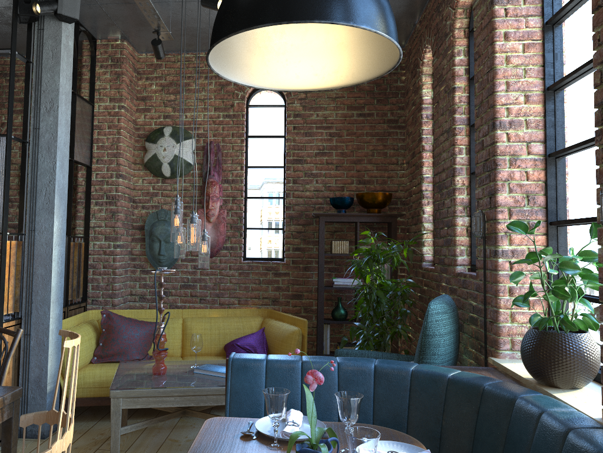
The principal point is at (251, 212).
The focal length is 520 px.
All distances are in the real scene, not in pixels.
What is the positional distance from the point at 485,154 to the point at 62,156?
285 centimetres

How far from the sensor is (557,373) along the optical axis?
201 centimetres

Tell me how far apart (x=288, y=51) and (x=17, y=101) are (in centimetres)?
458

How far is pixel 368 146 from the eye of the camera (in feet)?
16.5

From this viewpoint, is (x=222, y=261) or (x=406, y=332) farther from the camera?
(x=222, y=261)

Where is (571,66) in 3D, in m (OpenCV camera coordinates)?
(1.52, -0.70, 2.47)

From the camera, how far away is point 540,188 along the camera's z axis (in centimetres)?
262

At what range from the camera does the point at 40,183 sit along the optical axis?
3734 millimetres

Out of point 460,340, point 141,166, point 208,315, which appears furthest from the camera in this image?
point 141,166

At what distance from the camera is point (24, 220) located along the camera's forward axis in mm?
3730

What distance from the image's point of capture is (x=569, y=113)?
97.8 inches

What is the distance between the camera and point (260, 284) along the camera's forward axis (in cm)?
505

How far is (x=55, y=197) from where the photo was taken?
372cm

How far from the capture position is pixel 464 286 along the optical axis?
3115 millimetres

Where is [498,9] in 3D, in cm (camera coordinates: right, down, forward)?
(128, -106, 270)

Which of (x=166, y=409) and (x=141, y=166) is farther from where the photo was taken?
(x=141, y=166)

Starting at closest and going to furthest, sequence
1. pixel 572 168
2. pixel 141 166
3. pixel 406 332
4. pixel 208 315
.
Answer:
1. pixel 572 168
2. pixel 406 332
3. pixel 208 315
4. pixel 141 166

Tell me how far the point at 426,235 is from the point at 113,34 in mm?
3359

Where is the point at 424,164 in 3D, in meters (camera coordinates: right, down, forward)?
(1.43, -0.40, 4.31)

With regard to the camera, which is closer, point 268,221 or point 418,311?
point 418,311

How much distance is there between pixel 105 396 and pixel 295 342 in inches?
60.9

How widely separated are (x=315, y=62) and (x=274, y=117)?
3.64 metres

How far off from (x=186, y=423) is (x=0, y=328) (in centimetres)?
178
